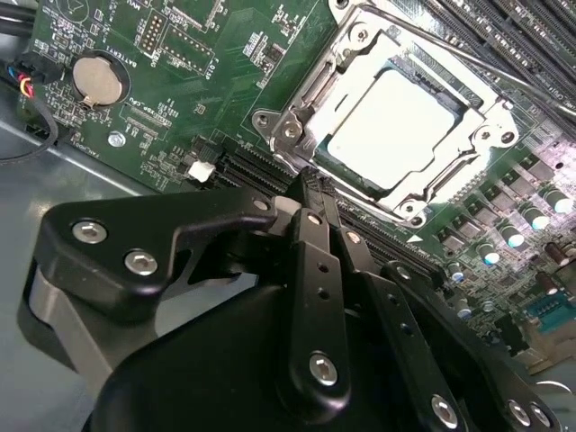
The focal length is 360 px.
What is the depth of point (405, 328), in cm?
8.5
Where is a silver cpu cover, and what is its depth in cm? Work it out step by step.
Location: (384, 128)
Edges: (342, 191), (439, 48)
Size in the image = √((439 − 342)² + (191 − 48)²) = 173 px
Real size ≈ 7.2 cm
Depth = focal length × real size ÷ size in the image = 360 × 7.2 ÷ 173 = 15.0 cm
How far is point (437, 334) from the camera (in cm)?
10.0
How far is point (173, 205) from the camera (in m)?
0.090
